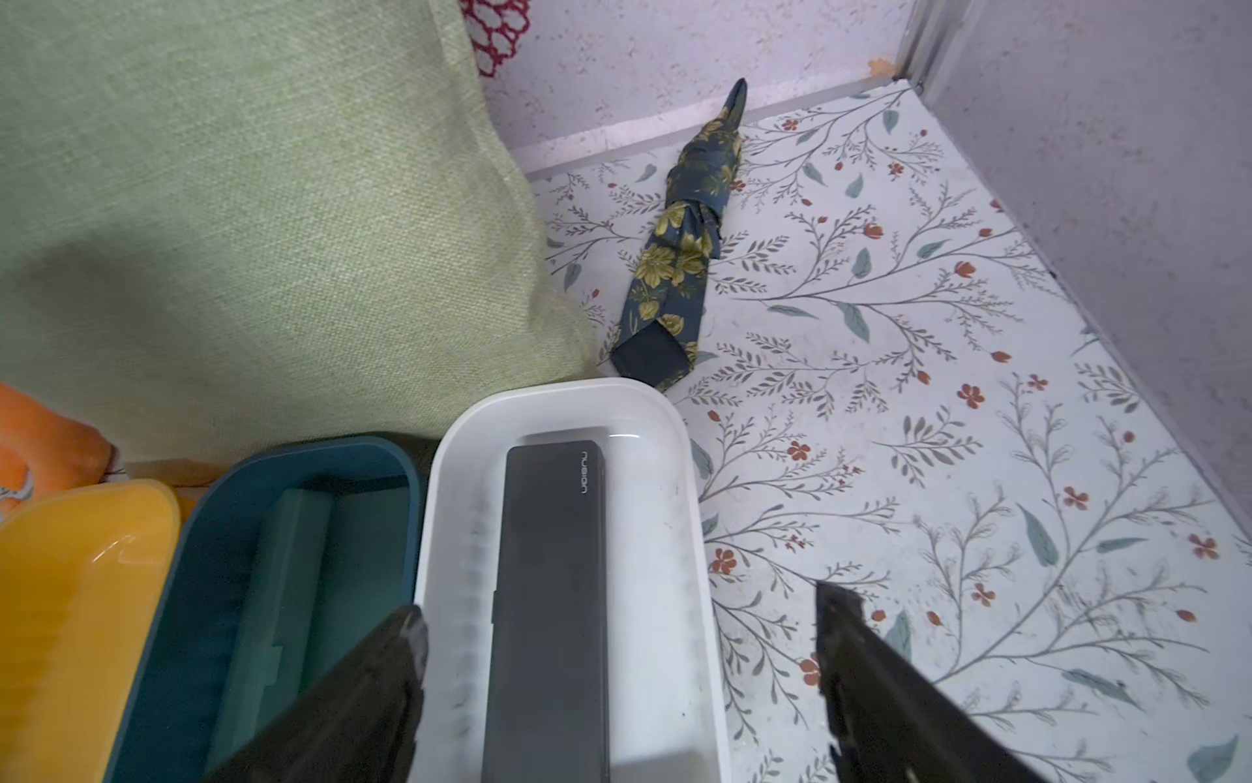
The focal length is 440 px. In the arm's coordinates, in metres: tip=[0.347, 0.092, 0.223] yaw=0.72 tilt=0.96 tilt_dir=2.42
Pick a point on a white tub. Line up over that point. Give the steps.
White tub: pixel (667, 719)
Going straight down, the gripper lands at: (677, 631)
Gap right in the image ~ -0.009 m
Gap up in the image ~ -0.043 m
Image right, in the arm's axes = (cos(yaw), sin(yaw)) = (cos(0.72), sin(0.72)) = (0.752, 0.659)
Image up, in the arm's axes = (-sin(yaw), cos(yaw)) = (-0.659, 0.752)
Move = gap right * image right + gap up * image up = -0.009 * (0.752, 0.659) + (-0.043) * (-0.659, 0.752) = (0.022, -0.038) m
Target = tip + move = (0.347, 0.092) + (0.022, -0.038) = (0.369, 0.054) m
Length of the move = sqrt(0.022**2 + (-0.038)**2) = 0.044 m
Lined up before the move (within 0.02 m)? 0.044 >= 0.02, so no
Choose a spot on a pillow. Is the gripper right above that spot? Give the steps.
Pillow: pixel (271, 246)
Going straight down, the gripper lands at: (677, 631)
Gap right in the image ~ -0.161 m
Gap up in the image ~ 0.139 m
Image right, in the arm's axes = (cos(yaw), sin(yaw)) = (cos(0.72), sin(0.72)) = (0.752, 0.659)
Image up, in the arm's axes = (-sin(yaw), cos(yaw)) = (-0.659, 0.752)
Move = gap right * image right + gap up * image up = -0.161 * (0.752, 0.659) + 0.139 * (-0.659, 0.752) = (-0.213, -0.002) m
Target = tip + move = (0.347, 0.092) + (-0.213, -0.002) = (0.134, 0.090) m
Length of the move = sqrt((-0.213)**2 + (-0.002)**2) = 0.213 m
Lined up (within 0.02 m)? 0.213 >= 0.02, so no
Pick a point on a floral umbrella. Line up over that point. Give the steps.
Floral umbrella: pixel (654, 354)
Going straight down, the gripper lands at: (677, 631)
Gap right in the image ~ -0.009 m
Gap up in the image ~ 0.186 m
Image right, in the arm's axes = (cos(yaw), sin(yaw)) = (cos(0.72), sin(0.72)) = (0.752, 0.659)
Image up, in the arm's axes = (-sin(yaw), cos(yaw)) = (-0.659, 0.752)
Move = gap right * image right + gap up * image up = -0.009 * (0.752, 0.659) + 0.186 * (-0.659, 0.752) = (-0.129, 0.134) m
Target = tip + move = (0.347, 0.092) + (-0.129, 0.134) = (0.218, 0.226) m
Length of the move = sqrt((-0.129)**2 + 0.134**2) = 0.186 m
Lined up before the move (within 0.02 m)? 0.186 >= 0.02, so no
